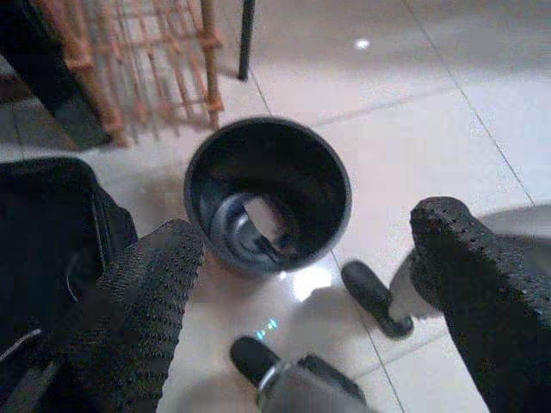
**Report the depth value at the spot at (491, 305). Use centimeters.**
~6.8 cm

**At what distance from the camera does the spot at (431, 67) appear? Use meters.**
~0.900 m

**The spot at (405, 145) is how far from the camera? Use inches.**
~32.6 in

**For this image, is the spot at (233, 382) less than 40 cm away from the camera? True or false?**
False

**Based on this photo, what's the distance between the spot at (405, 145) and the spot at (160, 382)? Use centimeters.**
~84.1 cm

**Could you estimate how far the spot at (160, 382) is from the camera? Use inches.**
~3.1 in

